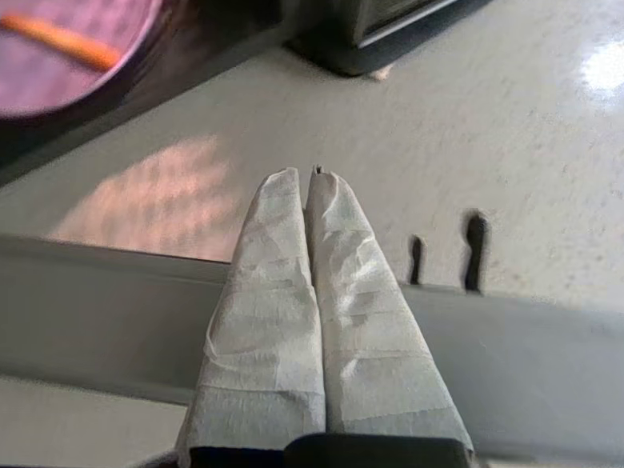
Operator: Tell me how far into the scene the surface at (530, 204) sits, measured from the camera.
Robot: It's roughly 41.5 cm from the lens.
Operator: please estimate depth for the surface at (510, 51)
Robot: The surface at (510, 51) sits about 42.5 cm away.
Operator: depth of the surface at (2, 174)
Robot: The depth is 37.8 cm.
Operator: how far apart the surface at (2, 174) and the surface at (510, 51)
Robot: It comes to 41.5 cm.
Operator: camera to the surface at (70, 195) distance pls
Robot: Close to 39.8 cm.
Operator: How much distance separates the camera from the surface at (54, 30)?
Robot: Close to 36.3 cm.
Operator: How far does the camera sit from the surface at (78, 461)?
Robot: Somewhere near 37.8 cm.
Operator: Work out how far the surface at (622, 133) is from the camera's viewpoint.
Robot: Somewhere near 42.6 cm.
